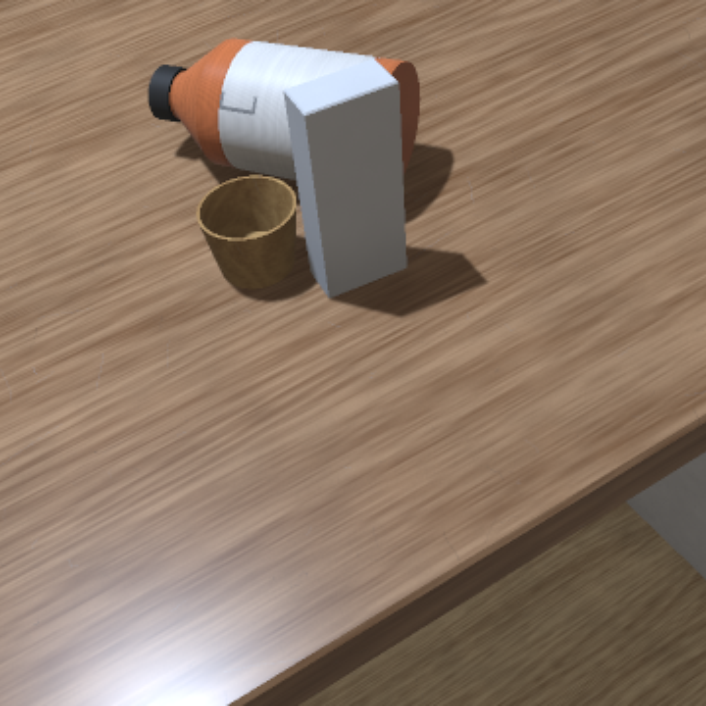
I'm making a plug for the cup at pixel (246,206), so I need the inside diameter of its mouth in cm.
approx. 4.5 cm

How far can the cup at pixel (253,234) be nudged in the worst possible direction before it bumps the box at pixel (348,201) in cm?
approx. 0.5 cm

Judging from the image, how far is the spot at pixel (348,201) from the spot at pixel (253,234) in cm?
approx. 8.0 cm

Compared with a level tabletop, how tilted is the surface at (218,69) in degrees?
approx. 25 degrees

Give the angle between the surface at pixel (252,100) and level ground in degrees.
approx. 49 degrees

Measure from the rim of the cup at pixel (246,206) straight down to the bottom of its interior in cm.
approx. 3.0 cm

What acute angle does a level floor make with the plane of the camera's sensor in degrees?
approx. 42 degrees

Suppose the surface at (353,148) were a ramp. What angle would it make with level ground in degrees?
approx. 90 degrees

